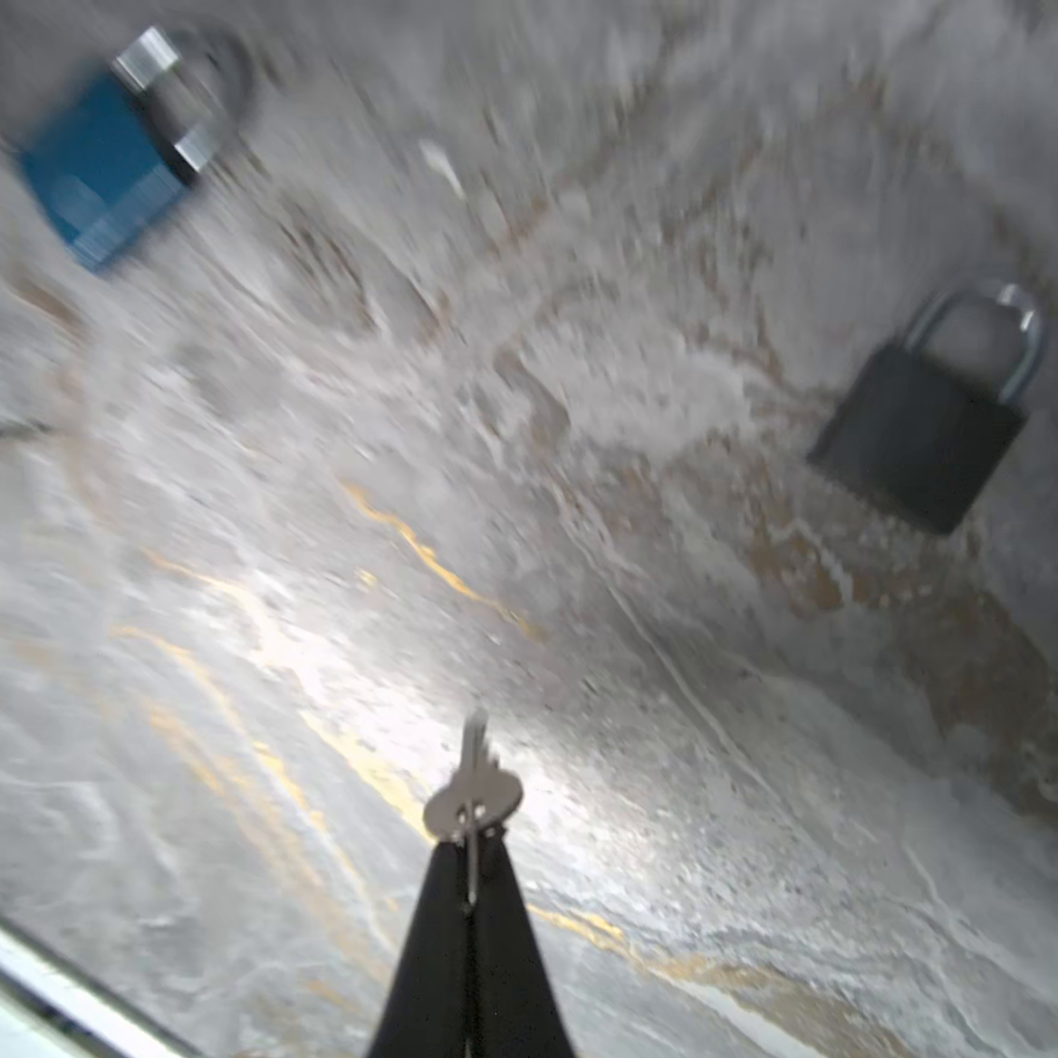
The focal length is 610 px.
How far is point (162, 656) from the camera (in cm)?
17.4
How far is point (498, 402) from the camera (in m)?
0.155
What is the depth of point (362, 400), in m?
0.161
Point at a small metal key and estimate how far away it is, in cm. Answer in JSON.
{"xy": [477, 802], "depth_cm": 9.7}
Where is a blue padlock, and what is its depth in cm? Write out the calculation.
Location: (128, 145)
Opposite edges: (50, 219), (239, 43)
Apparent span = √((239 − 50)² + (219 − 43)²) = 258 px
Actual span ≈ 6.6 cm
Distance = focal length × actual span ÷ apparent span = 610 × 6.6 ÷ 258 = 15.6 cm
